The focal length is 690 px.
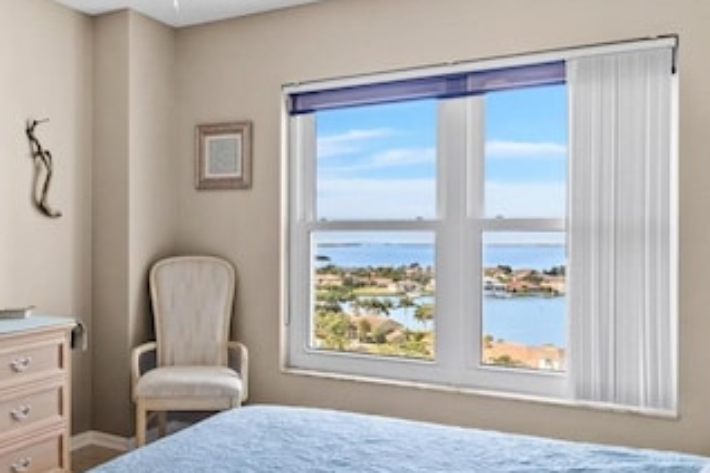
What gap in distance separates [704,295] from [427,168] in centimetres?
138

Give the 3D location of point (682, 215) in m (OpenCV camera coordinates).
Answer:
(1.36, -0.08, 3.20)

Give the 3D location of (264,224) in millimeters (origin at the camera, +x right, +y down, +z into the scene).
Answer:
(-538, -67, 3975)

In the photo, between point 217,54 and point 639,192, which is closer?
point 639,192

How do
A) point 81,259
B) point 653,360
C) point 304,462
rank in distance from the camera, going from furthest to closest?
1. point 81,259
2. point 653,360
3. point 304,462

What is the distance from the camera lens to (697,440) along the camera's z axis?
3.18m

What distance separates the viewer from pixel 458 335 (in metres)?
3.66

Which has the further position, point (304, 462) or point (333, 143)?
point (333, 143)

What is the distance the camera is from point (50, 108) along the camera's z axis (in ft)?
11.9

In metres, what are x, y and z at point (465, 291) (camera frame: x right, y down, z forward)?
(0.55, 0.29, 3.67)

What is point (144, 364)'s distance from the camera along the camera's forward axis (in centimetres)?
386

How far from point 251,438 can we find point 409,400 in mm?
1801

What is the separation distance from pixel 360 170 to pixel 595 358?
152 centimetres

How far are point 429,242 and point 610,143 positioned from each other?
97 centimetres

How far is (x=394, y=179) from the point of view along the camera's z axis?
12.6 feet

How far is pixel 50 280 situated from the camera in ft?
11.9

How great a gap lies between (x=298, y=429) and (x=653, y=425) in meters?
1.88

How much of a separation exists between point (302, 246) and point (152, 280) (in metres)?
0.90

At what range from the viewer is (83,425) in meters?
3.83

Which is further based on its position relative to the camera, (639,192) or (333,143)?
(333,143)

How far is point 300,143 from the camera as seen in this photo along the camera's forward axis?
402 centimetres

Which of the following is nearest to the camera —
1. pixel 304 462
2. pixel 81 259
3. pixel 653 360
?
pixel 304 462

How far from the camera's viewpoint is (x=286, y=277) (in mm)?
4007
